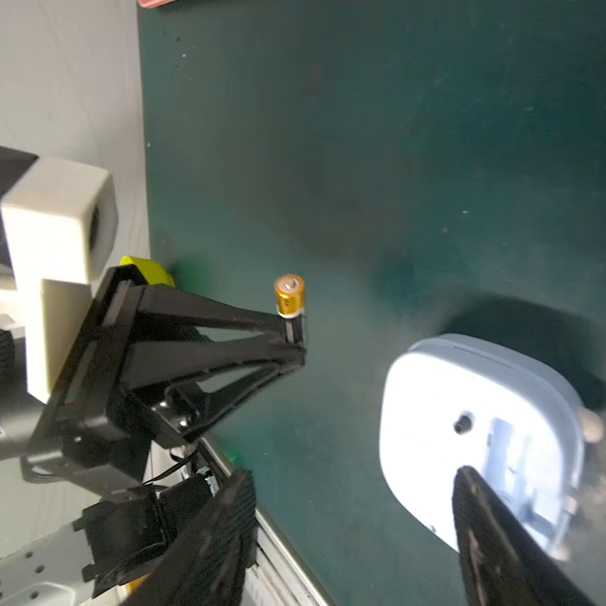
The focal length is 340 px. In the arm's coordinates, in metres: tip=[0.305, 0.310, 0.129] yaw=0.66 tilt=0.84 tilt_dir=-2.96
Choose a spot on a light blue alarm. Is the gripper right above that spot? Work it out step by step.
Light blue alarm: at (476, 419)
Going straight down, the gripper lands at: (474, 403)
Offset right in the picture: about 0.002 m
Offset up in the picture: about -0.008 m
Picture right, in the arm's axes = (cos(yaw), sin(yaw)) = (cos(0.66), sin(0.66)) = (0.790, 0.613)
Picture up, in the arm's axes = (-sin(yaw), cos(yaw)) = (-0.613, 0.790)
Move = offset right * picture right + offset up * picture up = 0.002 * (0.790, 0.613) + (-0.008) * (-0.613, 0.790) = (0.006, -0.005) m
New position = tip + move = (0.305, 0.310) + (0.006, -0.005) = (0.311, 0.305) m
Distance to move = sqrt(0.006^2 + (-0.005)^2) = 0.008 m
Lined up (within 0.02 m)? 0.008 < 0.02, so yes
